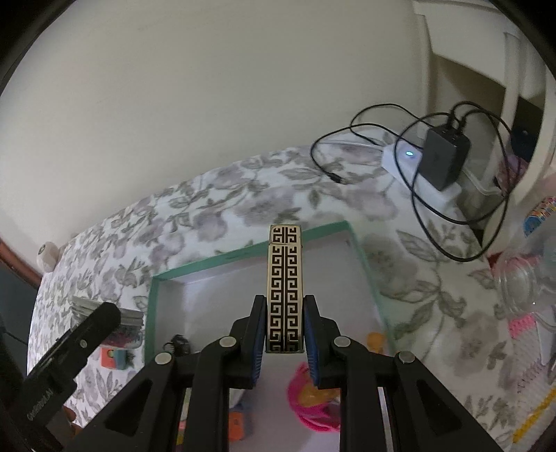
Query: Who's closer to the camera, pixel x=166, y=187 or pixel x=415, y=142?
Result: Should be pixel x=415, y=142.
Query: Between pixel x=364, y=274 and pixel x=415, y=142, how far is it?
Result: Approximately 30.6 centimeters.
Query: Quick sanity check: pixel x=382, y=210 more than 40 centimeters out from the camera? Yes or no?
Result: No
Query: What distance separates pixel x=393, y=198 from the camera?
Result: That's 23.9 centimeters.
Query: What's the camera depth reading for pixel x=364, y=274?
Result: Somewhere near 19.5 centimeters.
